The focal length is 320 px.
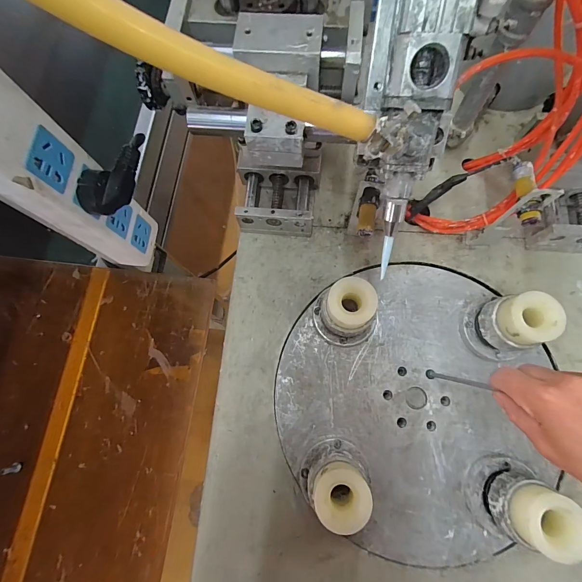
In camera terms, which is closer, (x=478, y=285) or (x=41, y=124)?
(x=41, y=124)

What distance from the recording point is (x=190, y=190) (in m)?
1.320

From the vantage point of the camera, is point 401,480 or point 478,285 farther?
point 478,285

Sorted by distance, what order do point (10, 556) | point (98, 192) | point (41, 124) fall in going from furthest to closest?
point (10, 556), point (98, 192), point (41, 124)

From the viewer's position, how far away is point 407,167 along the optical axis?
221 mm

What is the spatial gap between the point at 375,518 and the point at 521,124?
0.585 metres

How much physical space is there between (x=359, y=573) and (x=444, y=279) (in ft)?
1.188

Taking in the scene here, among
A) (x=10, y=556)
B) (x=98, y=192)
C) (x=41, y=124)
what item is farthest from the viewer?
(x=10, y=556)

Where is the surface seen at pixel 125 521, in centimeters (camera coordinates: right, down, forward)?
(-17.1, 23.7, 33.3)

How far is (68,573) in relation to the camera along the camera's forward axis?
1.067 ft

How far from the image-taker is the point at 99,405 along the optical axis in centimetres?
35.6

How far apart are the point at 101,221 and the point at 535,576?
1.843 ft

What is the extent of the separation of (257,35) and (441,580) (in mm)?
557

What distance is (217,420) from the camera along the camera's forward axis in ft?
1.313

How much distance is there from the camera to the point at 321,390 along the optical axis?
40.8cm

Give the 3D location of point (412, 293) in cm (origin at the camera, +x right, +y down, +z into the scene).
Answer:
(16.4, 0.4, 43.5)

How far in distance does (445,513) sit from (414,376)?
15.2 cm

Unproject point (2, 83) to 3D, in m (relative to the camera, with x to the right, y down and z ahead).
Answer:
(-0.161, -0.116, 0.180)

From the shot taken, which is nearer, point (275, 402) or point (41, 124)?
point (41, 124)

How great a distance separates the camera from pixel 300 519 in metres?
0.372

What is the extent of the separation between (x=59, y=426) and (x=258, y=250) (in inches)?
12.36

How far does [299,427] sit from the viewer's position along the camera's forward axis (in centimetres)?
39.8

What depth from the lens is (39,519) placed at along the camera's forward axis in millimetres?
339
